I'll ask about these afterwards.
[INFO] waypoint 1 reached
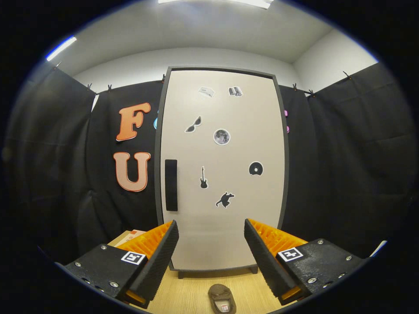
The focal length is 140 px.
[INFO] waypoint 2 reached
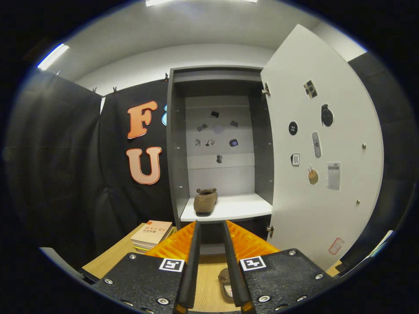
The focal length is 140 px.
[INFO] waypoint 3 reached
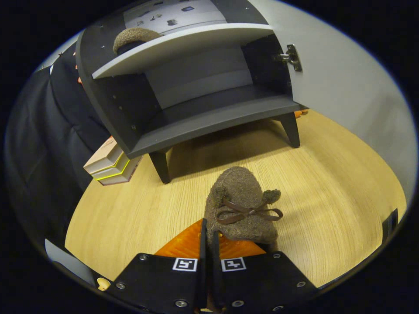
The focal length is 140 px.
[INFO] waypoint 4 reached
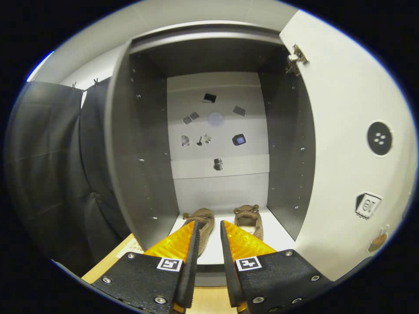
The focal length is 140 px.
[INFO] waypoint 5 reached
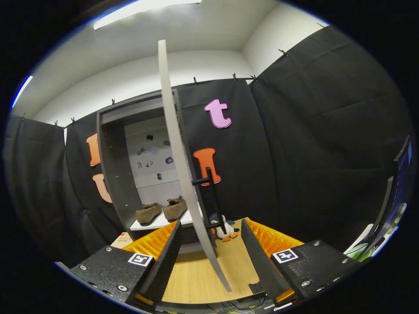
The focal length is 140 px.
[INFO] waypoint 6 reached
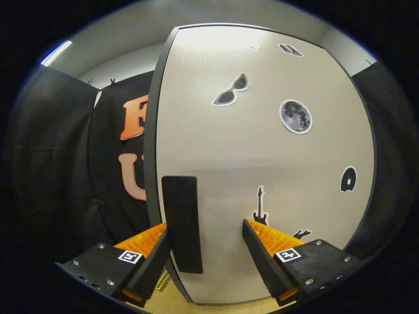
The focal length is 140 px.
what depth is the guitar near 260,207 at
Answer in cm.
13.1
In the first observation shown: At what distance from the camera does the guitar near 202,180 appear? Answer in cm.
36.1
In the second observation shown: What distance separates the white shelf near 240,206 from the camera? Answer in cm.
52.1
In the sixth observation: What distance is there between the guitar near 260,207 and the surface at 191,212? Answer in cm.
7.2
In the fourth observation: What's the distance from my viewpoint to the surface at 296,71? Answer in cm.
19.1
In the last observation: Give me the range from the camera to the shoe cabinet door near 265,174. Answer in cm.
13.3
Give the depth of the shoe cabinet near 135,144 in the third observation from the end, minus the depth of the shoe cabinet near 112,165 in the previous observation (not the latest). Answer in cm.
-28.8
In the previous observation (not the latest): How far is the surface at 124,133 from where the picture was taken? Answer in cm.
74.4
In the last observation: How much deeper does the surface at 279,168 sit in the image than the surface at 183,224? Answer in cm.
2.9
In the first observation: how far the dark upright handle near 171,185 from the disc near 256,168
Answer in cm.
22.8
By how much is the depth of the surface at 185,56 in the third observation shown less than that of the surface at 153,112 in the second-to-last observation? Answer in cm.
29.1
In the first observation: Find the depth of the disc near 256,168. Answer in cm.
37.2
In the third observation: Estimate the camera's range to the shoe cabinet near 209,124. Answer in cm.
21.4
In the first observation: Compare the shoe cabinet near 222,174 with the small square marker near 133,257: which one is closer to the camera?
small square marker
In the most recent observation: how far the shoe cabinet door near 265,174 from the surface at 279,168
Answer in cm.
1.7
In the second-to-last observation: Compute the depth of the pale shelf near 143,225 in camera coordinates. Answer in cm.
50.4
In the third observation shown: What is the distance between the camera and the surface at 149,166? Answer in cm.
37.8
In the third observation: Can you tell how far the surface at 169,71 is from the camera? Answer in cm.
35.4
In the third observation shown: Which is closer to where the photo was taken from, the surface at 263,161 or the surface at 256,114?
surface at 256,114
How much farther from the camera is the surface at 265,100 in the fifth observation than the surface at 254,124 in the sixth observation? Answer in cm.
91.9
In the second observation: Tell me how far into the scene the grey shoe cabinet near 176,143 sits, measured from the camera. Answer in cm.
49.2
